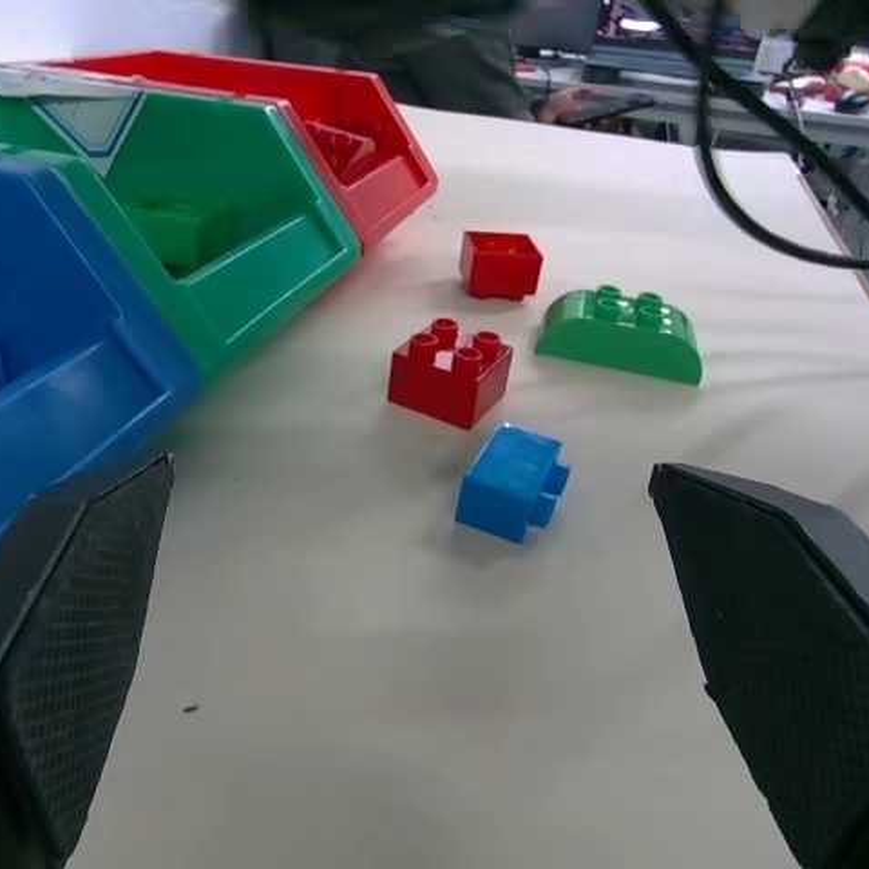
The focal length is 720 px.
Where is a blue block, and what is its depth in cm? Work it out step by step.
Pixel: (515, 484)
Opposite edges: (471, 468), (556, 499)
Span in the image = sqrt((556 - 471)**2 + (499 - 468)**2) = 90 px
Actual span ~ 2.3 cm
Distance from the camera = focal length * actual span / span in the image = 720 * 2.3 / 90 = 18.4 cm
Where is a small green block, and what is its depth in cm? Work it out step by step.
Pixel: (603, 326)
Opposite edges: (547, 313), (696, 344)
Span in the image = sqrt((696 - 547)**2 + (344 - 313)**2) = 152 px
Actual span ~ 5.6 cm
Distance from the camera = focal length * actual span / span in the image = 720 * 5.6 / 152 = 26.5 cm
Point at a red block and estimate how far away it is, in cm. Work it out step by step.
Pixel: (449, 375)
Opposite edges: (395, 353), (503, 389)
Span in the image = sqrt((503 - 395)**2 + (389 - 353)**2) = 114 px
Actual span ~ 3.9 cm
Distance from the camera = focal length * actual span / span in the image = 720 * 3.9 / 114 = 24.6 cm
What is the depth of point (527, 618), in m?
0.163
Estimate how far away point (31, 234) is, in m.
0.165
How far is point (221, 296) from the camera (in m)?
0.202
